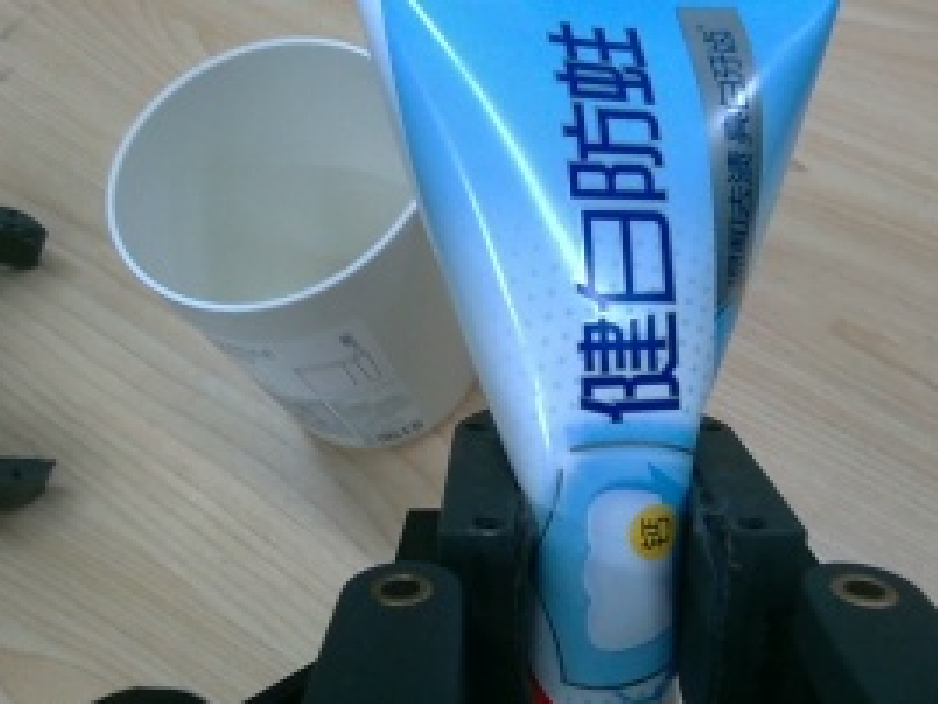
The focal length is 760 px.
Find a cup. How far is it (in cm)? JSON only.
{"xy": [267, 222], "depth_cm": 22.1}
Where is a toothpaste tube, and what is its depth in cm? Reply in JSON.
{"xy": [600, 113], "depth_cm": 7.7}
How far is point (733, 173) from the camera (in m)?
0.08
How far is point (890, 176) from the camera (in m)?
0.27
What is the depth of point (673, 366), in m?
0.08
